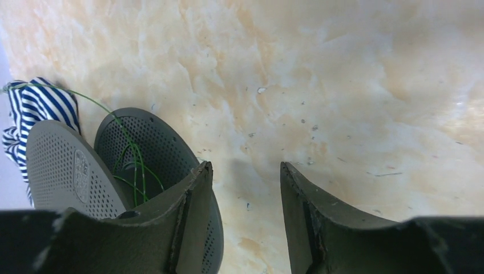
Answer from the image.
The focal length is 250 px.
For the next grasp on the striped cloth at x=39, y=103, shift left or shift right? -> Going by the photo, left.
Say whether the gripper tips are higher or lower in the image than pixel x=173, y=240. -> In the image, the gripper tips appear higher than pixel x=173, y=240.
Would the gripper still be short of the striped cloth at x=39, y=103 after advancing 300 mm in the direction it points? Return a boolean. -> false
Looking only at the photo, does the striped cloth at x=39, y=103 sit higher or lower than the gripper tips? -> In the photo, the striped cloth at x=39, y=103 appears higher than the gripper tips.
